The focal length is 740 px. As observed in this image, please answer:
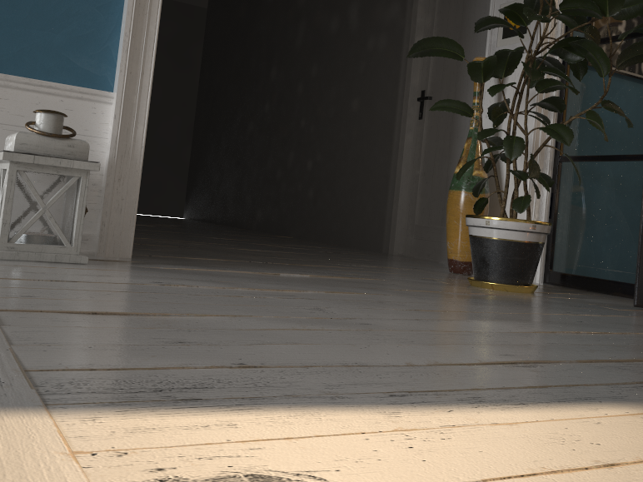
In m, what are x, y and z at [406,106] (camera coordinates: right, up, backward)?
(0.60, 0.95, -5.16)

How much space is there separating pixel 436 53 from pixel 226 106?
17.0 feet

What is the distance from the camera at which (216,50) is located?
852 centimetres

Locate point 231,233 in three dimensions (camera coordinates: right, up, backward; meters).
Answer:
(-0.72, 0.06, -5.96)

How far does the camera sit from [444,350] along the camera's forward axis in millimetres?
1423

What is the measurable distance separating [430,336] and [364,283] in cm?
111

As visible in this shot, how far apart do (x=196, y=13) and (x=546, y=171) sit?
6.36m

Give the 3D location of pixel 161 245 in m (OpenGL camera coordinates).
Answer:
(-0.78, -0.02, -3.65)

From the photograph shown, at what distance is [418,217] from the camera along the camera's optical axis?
509 centimetres

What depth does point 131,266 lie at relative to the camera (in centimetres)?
243

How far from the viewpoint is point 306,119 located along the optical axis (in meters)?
6.40

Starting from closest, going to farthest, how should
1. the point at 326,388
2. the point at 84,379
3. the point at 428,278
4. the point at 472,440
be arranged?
1. the point at 472,440
2. the point at 84,379
3. the point at 326,388
4. the point at 428,278

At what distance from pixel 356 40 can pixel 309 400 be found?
5.12m

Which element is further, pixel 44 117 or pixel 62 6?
pixel 62 6

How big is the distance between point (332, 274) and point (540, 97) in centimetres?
157

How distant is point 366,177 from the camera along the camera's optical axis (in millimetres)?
5469

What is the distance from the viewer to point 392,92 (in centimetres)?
524

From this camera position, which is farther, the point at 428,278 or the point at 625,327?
the point at 428,278

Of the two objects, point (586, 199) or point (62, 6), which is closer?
point (62, 6)

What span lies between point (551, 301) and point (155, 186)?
6803mm

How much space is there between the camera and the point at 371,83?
5508mm

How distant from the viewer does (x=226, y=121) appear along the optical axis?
8.05 metres

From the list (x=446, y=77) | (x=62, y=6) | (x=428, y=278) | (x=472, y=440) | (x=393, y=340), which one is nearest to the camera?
(x=472, y=440)
